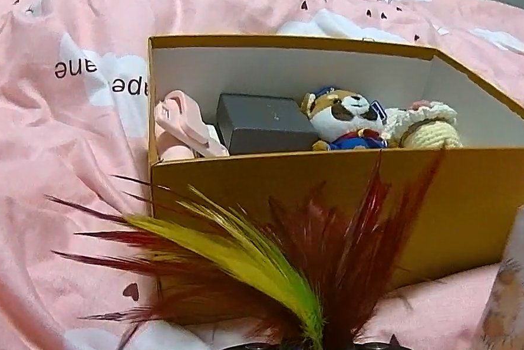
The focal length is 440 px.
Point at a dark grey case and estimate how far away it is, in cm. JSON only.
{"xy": [265, 124], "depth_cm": 35.5}
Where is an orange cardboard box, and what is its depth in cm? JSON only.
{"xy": [471, 206], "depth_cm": 27.5}
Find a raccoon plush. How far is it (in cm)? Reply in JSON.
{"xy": [348, 118], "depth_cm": 37.5}
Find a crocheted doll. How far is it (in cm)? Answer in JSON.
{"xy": [427, 127], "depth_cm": 37.5}
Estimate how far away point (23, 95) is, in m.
0.36
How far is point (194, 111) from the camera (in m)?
0.33
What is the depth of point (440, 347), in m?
0.27
